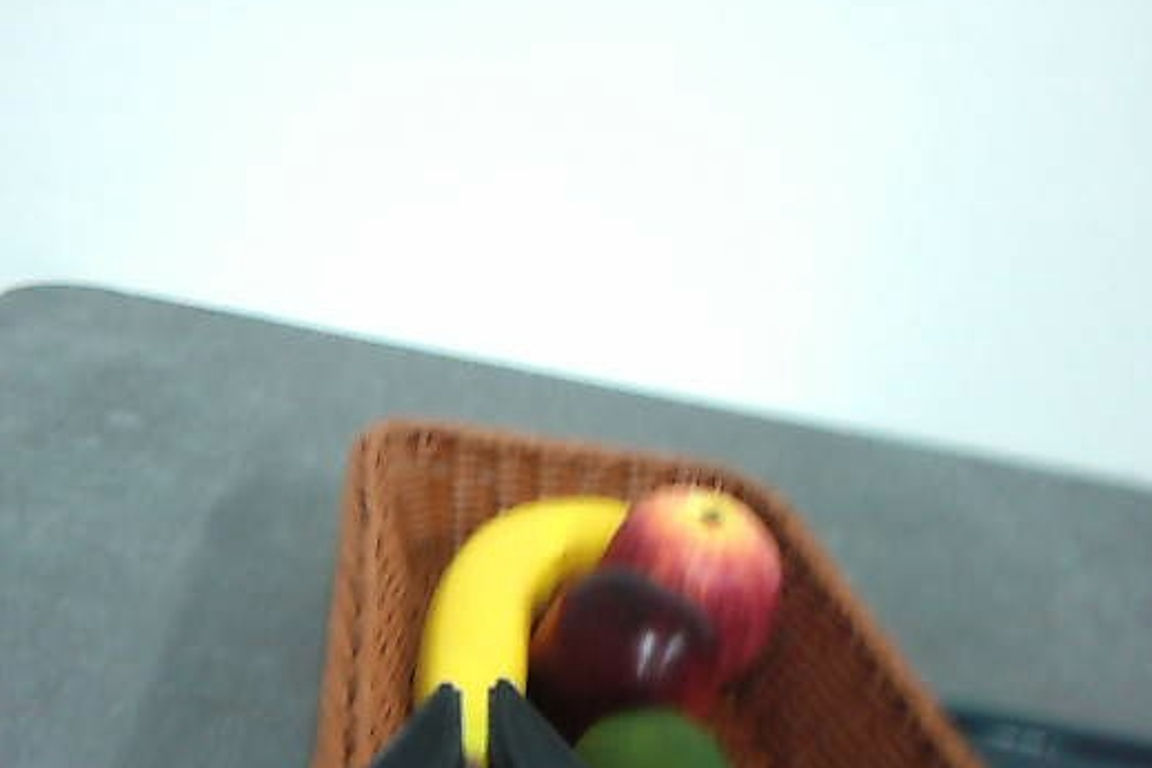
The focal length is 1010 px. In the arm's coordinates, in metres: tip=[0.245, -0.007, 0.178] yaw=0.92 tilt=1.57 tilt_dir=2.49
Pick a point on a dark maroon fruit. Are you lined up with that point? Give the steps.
Dark maroon fruit: pixel (620, 642)
Spot straight below the gripper: below the image
Gap right in the image: about 0.063 m
Gap up in the image: about 0.177 m
Image right, in the arm's axes = (cos(yaw), sin(yaw)) = (cos(0.92), sin(0.92)) = (0.606, 0.796)
Image up, in the arm's axes = (-sin(yaw), cos(yaw)) = (-0.796, 0.606)
Move = gap right * image right + gap up * image up = 0.063 * (0.606, 0.796) + 0.177 * (-0.796, 0.606) = (-0.103, 0.157) m
New position = tip + move = (0.245, -0.007) + (-0.103, 0.157) = (0.142, 0.150) m
Length of the move = sqrt((-0.103)^2 + 0.157^2) = 0.188 m
Lined up (within 0.02 m)? 0.188 >= 0.02, so no
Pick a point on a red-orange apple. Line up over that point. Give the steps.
Red-orange apple: pixel (704, 564)
Spot straight below the gripper: below the image
Gap right in the image: about 0.097 m
Gap up in the image: about 0.223 m
Image right, in the arm's axes = (cos(yaw), sin(yaw)) = (cos(0.92), sin(0.92)) = (0.606, 0.796)
Image up, in the arm's axes = (-sin(yaw), cos(yaw)) = (-0.796, 0.606)
Move = gap right * image right + gap up * image up = 0.097 * (0.606, 0.796) + 0.223 * (-0.796, 0.606) = (-0.119, 0.212) m
New position = tip + move = (0.245, -0.007) + (-0.119, 0.212) = (0.126, 0.205) m
Length of the move = sqrt((-0.119)^2 + 0.212^2) = 0.243 m
Lined up before the move (within 0.02 m)? 0.243 >= 0.02, so no
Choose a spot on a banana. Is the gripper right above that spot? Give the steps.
Banana: pixel (493, 589)
Spot straight below the gripper: below the image
Gap right in the image: about 0.023 m
Gap up in the image: about 0.214 m
Image right, in the arm's axes = (cos(yaw), sin(yaw)) = (cos(0.92), sin(0.92)) = (0.606, 0.796)
Image up, in the arm's axes = (-sin(yaw), cos(yaw)) = (-0.796, 0.606)
Move = gap right * image right + gap up * image up = 0.023 * (0.606, 0.796) + 0.214 * (-0.796, 0.606) = (-0.156, 0.148) m
New position = tip + move = (0.245, -0.007) + (-0.156, 0.148) = (0.089, 0.141) m
Length of the move = sqrt((-0.156)^2 + 0.148^2) = 0.215 m
Lined up (within 0.02 m)? 0.215 >= 0.02, so no
